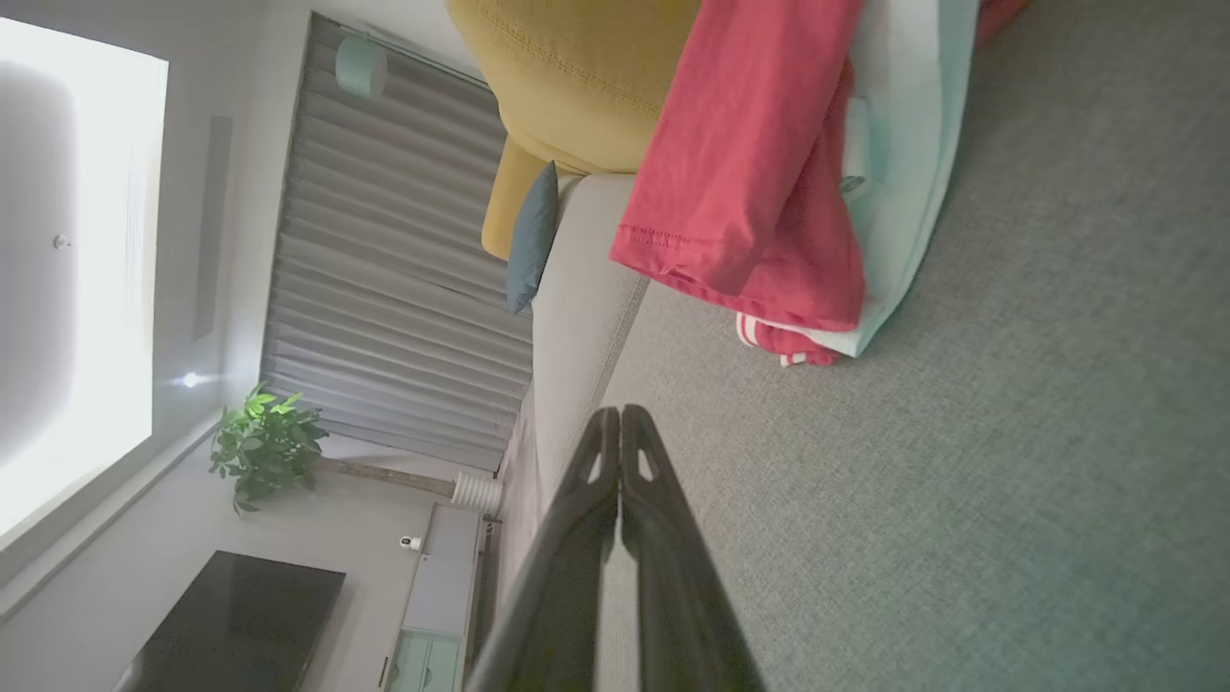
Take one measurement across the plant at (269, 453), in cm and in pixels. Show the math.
Actual span ≈ 66.8 cm
Edge pixels: (247, 398), (283, 487)
Span in the image = √((283 − 247)² + (487 − 398)²) = 96 px
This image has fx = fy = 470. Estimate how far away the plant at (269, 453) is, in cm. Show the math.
Distance from the camera = focal length × actual span ÷ span in the image = 470 × 66.8 ÷ 96 = 327.0 cm
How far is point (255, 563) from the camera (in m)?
2.617
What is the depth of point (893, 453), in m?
0.149
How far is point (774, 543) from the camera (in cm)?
18.4
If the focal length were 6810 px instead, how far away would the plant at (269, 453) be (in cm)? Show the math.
Distance from the camera = focal length × actual span ÷ span in the image = 6810 × 66.8 ÷ 96 = 4738.6 cm
